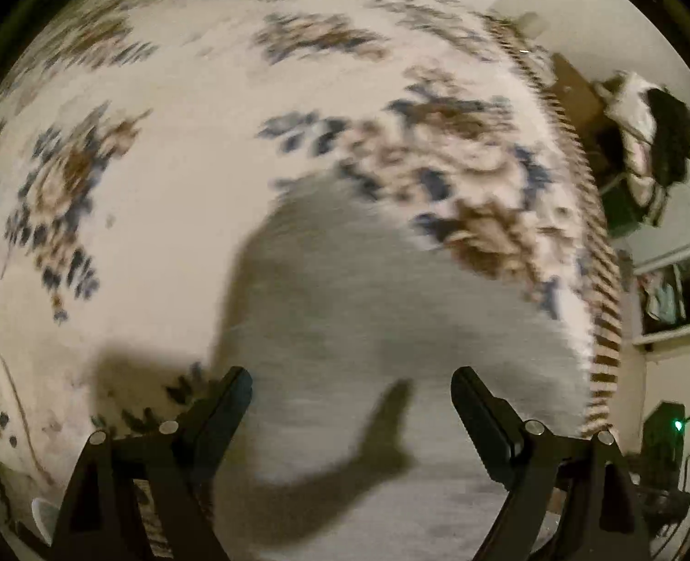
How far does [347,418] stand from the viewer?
0.181m

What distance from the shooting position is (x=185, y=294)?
0.583 feet

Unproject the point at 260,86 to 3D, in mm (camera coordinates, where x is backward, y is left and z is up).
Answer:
(-241, 92, 211)

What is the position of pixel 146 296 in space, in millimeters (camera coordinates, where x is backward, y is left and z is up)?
(-168, 146, -11)

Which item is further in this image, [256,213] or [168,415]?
[256,213]

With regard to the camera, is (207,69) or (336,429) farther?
(207,69)

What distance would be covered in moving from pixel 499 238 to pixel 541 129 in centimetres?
37.3

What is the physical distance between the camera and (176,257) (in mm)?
181

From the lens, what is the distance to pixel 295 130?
23.5cm

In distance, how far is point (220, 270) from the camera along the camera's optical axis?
0.188 m

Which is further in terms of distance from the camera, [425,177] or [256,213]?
[425,177]

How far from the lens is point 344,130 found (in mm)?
250

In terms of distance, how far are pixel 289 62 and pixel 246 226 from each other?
0.237 metres

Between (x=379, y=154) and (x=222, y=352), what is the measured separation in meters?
0.223

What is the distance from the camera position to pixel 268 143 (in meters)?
0.224

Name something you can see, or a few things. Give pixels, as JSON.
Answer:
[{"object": "chair", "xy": [646, 131]}]

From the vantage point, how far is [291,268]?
0.659 ft

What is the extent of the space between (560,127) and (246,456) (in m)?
0.845
